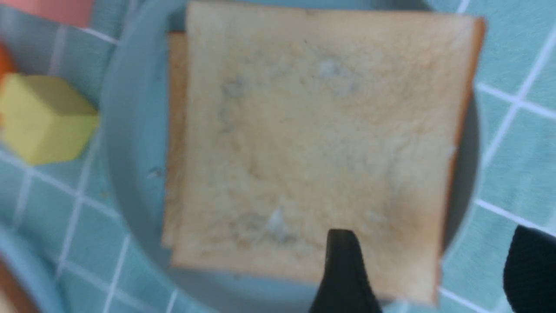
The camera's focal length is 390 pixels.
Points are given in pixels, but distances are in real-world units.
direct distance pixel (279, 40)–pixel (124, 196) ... 12 centimetres
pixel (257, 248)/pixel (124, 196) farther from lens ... pixel (124, 196)
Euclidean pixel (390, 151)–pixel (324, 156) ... 3 centimetres
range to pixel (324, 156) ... 16 centimetres
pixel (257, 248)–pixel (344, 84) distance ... 8 centimetres
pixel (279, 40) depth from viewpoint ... 16 centimetres
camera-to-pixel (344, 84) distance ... 16 centimetres
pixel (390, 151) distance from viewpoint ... 16 centimetres
